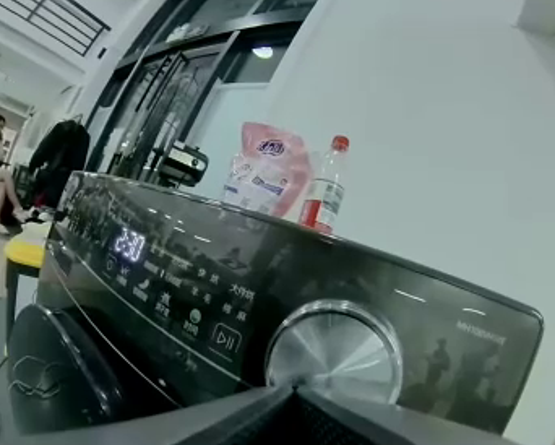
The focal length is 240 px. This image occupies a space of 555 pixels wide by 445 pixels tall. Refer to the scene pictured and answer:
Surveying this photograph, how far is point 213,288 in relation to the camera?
144mm

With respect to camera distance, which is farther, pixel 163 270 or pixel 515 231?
pixel 515 231

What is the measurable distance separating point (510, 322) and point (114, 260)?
10.58 inches

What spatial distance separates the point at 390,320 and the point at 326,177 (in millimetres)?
345

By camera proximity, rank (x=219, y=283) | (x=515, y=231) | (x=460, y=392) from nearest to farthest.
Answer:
(x=460, y=392)
(x=219, y=283)
(x=515, y=231)

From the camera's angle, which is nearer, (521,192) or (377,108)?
(521,192)

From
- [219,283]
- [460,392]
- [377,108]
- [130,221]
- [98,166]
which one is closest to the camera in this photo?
[460,392]

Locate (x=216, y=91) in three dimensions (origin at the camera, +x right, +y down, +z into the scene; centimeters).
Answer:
(-51.7, -111.2, 201.0)

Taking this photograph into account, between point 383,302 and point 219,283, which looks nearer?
point 383,302

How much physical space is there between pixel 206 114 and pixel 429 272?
2.179 m

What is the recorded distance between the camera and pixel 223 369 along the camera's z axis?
0.122 meters

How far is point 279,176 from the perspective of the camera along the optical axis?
0.523 meters

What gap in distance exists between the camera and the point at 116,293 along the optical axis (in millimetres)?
172

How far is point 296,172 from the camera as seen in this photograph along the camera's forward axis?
1.686ft

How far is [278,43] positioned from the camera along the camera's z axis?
195.0 cm

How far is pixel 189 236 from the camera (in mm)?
160

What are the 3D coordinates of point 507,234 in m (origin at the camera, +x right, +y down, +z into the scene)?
(0.769, 0.006, 0.630)

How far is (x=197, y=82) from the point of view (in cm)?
222.0

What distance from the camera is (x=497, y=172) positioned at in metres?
0.693

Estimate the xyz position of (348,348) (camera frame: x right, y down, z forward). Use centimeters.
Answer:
(3.4, 6.0, 10.5)

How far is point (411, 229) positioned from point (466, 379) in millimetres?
798

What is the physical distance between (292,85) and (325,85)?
0.173 m

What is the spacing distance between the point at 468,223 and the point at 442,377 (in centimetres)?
84.3
